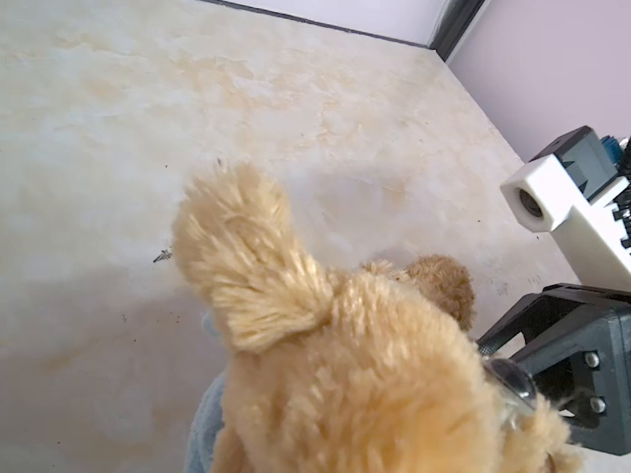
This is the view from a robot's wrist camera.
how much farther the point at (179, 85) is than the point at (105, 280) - 5.3 inches
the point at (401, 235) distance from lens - 16.5 inches
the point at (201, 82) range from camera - 16.9 inches
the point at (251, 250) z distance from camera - 3.4 inches
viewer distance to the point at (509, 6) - 28.2 inches
